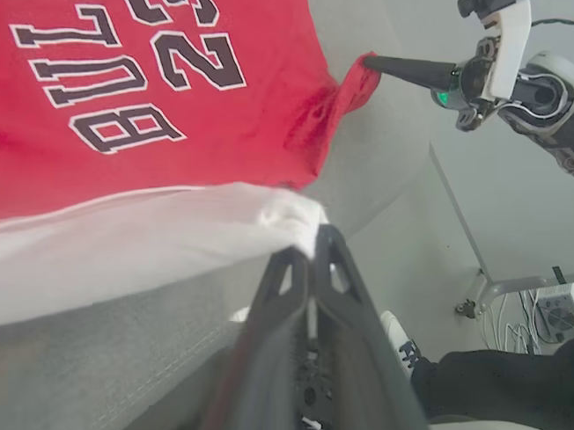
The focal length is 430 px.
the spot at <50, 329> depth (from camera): 22.7 centimeters
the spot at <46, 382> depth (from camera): 22.0 centimeters
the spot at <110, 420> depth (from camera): 23.7 centimeters
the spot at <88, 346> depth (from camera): 23.9 centimeters
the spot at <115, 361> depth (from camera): 24.8 centimeters
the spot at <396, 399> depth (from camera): 6.1 centimeters
